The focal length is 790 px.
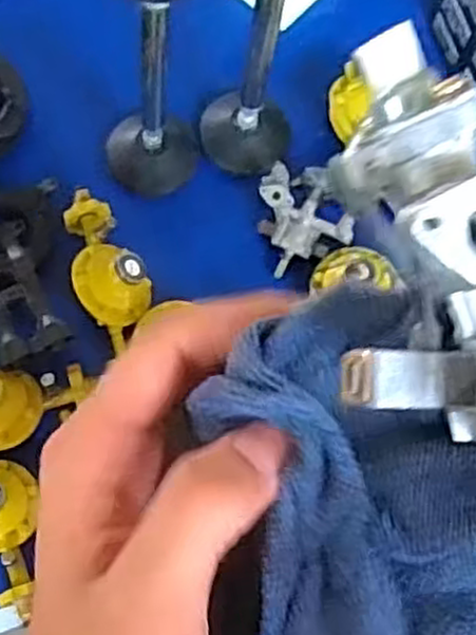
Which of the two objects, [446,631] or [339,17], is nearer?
[446,631]

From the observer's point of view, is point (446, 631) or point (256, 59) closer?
point (446, 631)

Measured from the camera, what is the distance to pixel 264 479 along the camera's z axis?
188 millimetres

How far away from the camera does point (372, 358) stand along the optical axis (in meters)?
0.173

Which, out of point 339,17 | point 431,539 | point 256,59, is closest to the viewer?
point 431,539

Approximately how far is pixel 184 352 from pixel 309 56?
814 mm

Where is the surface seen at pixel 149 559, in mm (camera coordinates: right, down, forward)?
(-21, 57, 177)

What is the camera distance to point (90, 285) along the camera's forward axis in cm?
74.7

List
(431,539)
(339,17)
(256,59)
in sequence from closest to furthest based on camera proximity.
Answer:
(431,539)
(256,59)
(339,17)

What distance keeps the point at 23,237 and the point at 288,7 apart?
0.410 m

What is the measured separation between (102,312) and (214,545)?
1.928 feet

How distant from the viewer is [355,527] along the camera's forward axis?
19.3cm

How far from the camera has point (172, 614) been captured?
0.175m

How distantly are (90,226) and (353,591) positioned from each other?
2.125ft

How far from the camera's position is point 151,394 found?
0.211 metres

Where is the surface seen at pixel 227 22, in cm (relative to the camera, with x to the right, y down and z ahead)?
(-1.6, -32.2, 96.1)

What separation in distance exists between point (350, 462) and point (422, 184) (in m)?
0.068

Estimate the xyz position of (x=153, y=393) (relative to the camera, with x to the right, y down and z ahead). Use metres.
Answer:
(-0.023, 0.021, 0.211)

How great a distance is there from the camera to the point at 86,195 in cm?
81.7

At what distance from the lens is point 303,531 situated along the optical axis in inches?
7.52

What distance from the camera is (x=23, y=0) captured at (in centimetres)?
94.1
